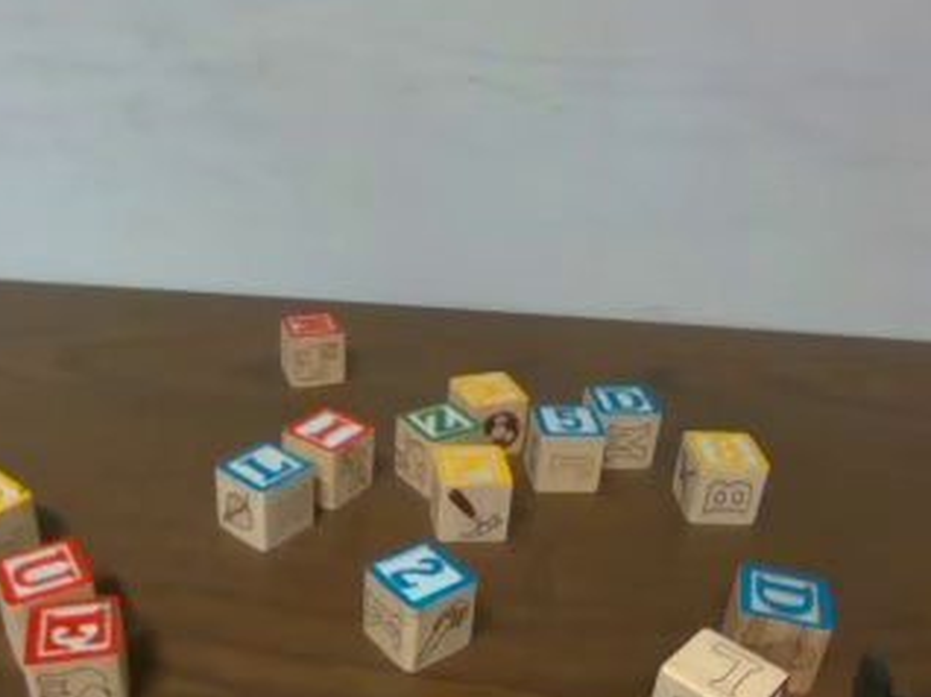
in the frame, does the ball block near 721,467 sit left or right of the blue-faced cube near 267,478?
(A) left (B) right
B
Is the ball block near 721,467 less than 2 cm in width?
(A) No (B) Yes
A
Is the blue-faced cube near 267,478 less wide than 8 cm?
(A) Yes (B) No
A
